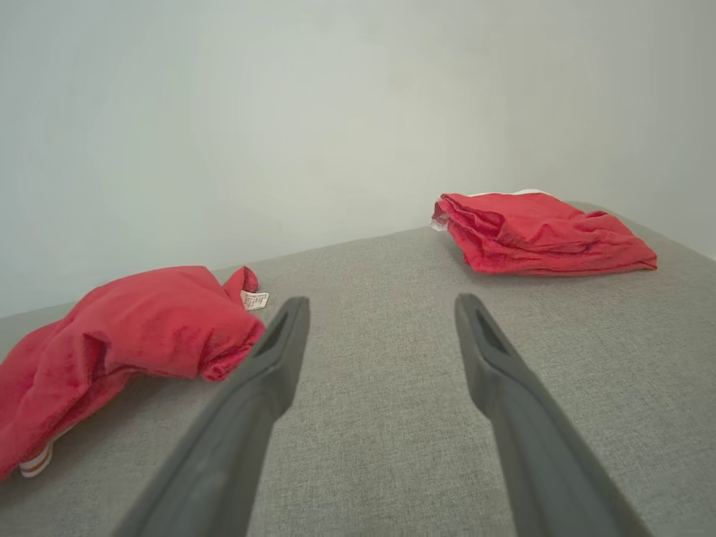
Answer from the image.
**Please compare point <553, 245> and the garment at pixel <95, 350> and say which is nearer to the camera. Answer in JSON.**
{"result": "garment at pixel <95, 350>"}

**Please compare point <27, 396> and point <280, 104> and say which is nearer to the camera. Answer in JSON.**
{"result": "point <27, 396>"}

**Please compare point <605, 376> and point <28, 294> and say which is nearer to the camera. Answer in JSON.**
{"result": "point <605, 376>"}

